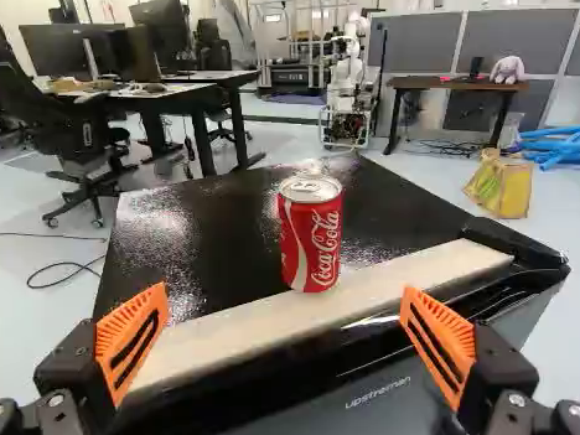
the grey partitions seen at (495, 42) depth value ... 277 cm.
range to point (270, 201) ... 49 cm.
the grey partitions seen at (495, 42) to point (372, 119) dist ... 124 cm.
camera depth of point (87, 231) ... 188 cm.
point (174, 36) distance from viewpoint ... 221 cm.
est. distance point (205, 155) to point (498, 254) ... 213 cm.
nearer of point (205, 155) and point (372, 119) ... Point (205, 155).
